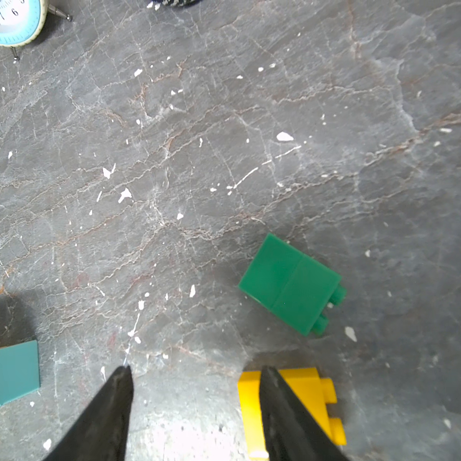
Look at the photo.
Image up/down needed from the gripper axis for the green brick seen at (285,279): Up
the lego brick seen at (10,377) distance along gripper axis: 0.05 m
the lego brick seen at (10,377) side relative to gripper (left/right): Left
axial distance tip to the green brick seen at (285,279): 0.04 m
the green brick seen at (285,279) L-R distance from jaws: 0.04 m to the right
